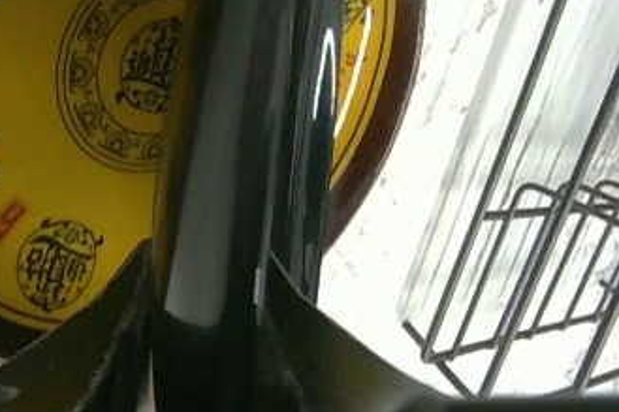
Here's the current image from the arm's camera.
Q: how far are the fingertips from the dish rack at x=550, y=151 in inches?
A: 8.7 inches
